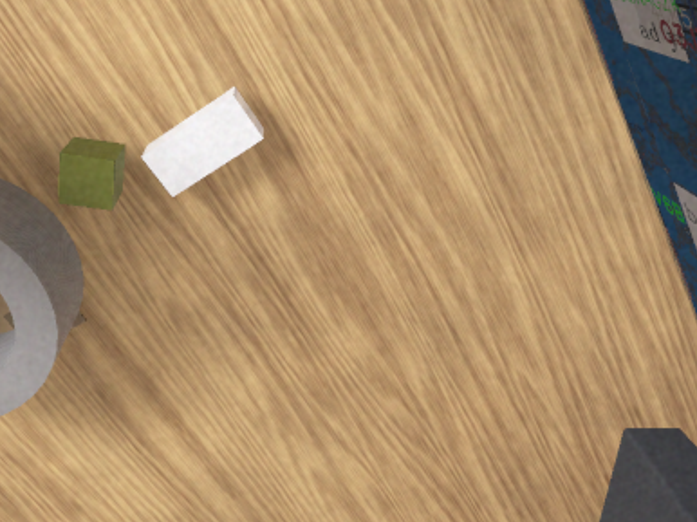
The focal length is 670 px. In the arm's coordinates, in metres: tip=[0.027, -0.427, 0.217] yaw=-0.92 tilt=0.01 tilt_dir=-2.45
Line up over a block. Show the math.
Block: pixel (203, 141)
Where the gripper would land: (265, 106)
Error right in the picture ≈ -0.028 m
Error up in the picture ≈ -0.011 m
Picture right, in the arm's axes = (cos(yaw), sin(yaw)) = (cos(-0.92), sin(-0.92)) = (0.606, -0.796)
Picture up, in the arm's axes = (-sin(yaw), cos(yaw)) = (0.796, 0.606)
Move = error right · picture right + error up · picture up = -0.028 · (0.606, -0.796) + (-0.011) · (0.796, 0.606) = (-0.026, 0.016) m
New position = tip + move = (0.027, -0.427) + (-0.026, 0.016) = (0.001, -0.411) m
Length of the move = √((-0.026)² + 0.016²) = 0.031 m
Lined up already (within 0.02 m)? 0.031 ≥ 0.02, so no
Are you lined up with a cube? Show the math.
Cube: pixel (91, 174)
Where the gripper would land: (265, 106)
Error right in the picture ≈ -0.079 m
Error up in the picture ≈ -0.024 m
Picture right, in the arm's axes = (cos(yaw), sin(yaw)) = (cos(-0.92), sin(-0.92)) = (0.606, -0.796)
Picture up, in the arm's axes = (-sin(yaw), cos(yaw)) = (0.796, 0.606)
Move = error right · picture right + error up · picture up = -0.079 · (0.606, -0.796) + (-0.024) · (0.796, 0.606) = (-0.067, 0.048) m
New position = tip + move = (0.027, -0.427) + (-0.067, 0.048) = (-0.040, -0.379) m
Length of the move = √((-0.067)² + 0.048²) = 0.082 m
Lined up (within 0.02 m)? 0.082 ≥ 0.02, so no
